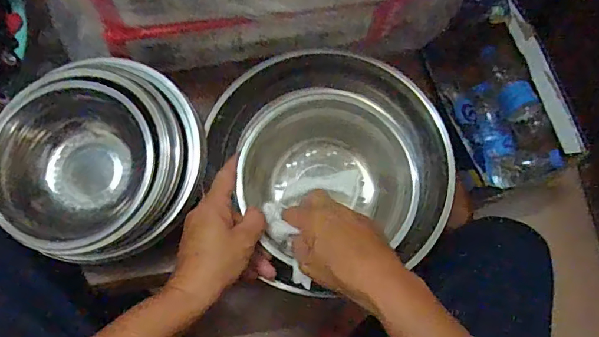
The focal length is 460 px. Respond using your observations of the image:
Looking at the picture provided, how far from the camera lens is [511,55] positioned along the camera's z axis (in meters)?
0.824

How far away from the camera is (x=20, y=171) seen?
16.99 inches

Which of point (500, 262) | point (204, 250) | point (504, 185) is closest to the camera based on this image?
point (204, 250)

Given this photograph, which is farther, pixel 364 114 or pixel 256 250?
pixel 364 114

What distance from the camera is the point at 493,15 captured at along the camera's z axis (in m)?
0.819

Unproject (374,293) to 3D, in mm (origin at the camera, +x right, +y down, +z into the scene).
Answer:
(56, 93, 344)

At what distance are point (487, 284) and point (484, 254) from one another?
0.099ft

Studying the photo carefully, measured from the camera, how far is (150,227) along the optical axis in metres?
0.424

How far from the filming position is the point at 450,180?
0.490 m

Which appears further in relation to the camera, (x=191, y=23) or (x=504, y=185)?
(x=504, y=185)

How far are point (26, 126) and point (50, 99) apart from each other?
3.4 centimetres

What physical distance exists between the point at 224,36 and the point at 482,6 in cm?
53.6

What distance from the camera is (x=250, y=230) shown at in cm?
39.9

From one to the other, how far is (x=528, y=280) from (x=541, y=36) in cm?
50.4

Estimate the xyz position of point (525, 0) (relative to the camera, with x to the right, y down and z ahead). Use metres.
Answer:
(0.381, -0.283, 0.784)

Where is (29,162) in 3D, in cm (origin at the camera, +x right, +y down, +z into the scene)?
(-25.3, -0.5, 43.5)

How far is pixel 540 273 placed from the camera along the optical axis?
45.9 cm

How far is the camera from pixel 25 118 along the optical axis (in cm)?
43.1

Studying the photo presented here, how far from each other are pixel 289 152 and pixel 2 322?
12.10 inches

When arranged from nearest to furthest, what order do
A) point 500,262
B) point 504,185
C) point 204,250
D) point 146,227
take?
point 204,250 → point 146,227 → point 500,262 → point 504,185

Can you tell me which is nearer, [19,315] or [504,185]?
[19,315]

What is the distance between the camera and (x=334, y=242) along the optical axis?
14.37 inches

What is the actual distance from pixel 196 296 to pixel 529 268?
1.066 ft
